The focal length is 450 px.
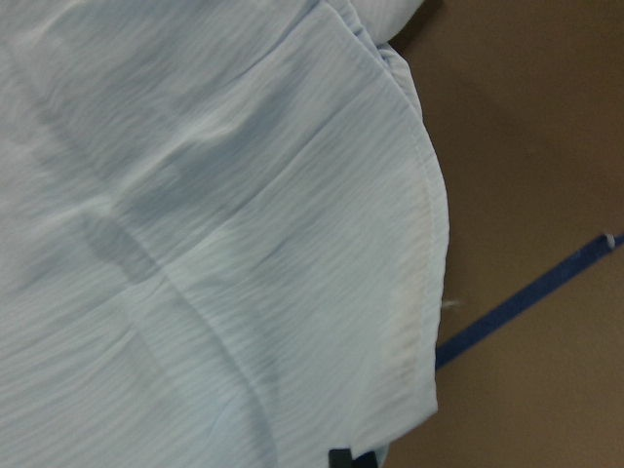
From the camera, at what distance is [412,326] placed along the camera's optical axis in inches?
7.81

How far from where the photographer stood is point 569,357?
0.733 ft

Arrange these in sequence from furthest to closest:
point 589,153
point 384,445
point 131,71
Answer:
point 131,71 → point 589,153 → point 384,445

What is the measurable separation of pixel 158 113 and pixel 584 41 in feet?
0.711

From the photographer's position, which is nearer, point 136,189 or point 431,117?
point 431,117

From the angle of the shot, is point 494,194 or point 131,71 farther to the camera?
point 131,71

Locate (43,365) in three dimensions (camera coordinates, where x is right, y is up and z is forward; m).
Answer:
(-0.159, -0.078, 0.264)

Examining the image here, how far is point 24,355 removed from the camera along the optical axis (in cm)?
26.6

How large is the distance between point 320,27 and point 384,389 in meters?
0.175

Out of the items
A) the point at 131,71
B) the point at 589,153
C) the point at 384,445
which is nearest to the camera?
the point at 384,445

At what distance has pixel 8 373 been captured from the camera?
0.879 ft

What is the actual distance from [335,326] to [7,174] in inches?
8.25

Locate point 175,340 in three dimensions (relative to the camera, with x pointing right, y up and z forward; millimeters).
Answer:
(-76, -60, 249)

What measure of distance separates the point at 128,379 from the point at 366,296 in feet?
0.468

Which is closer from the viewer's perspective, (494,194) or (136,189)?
(494,194)

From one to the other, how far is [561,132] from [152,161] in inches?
8.26

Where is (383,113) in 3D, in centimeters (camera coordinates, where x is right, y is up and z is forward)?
(3.6, 6.1, 23.0)

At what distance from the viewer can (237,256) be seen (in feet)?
0.806

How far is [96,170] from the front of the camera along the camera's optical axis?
253 millimetres

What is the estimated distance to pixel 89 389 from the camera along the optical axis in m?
0.260

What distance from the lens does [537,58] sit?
0.713ft

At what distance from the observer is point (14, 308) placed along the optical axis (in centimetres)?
26.6

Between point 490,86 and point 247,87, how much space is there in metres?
0.123
